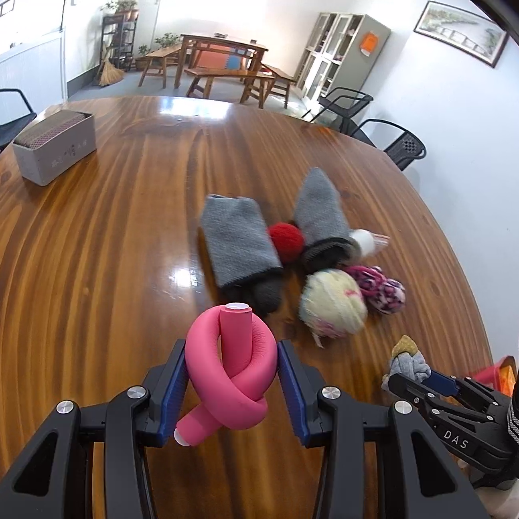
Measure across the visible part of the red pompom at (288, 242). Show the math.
Real size: about 3.8 cm
Edges: (280, 222), (296, 259)
Size in the image = sqrt((296 - 280)^2 + (259 - 222)^2) = 40 px
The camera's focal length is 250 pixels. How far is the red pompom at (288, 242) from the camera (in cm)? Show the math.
Distance from the camera = focal length * real size / size in the image = 250 * 3.8 / 40 = 23.8 cm
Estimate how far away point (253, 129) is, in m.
0.400
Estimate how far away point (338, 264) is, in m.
0.221
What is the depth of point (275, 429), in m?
0.165
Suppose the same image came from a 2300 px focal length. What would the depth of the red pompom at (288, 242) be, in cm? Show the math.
Distance from the camera = focal length * real size / size in the image = 2300 * 3.8 / 40 = 218.5 cm
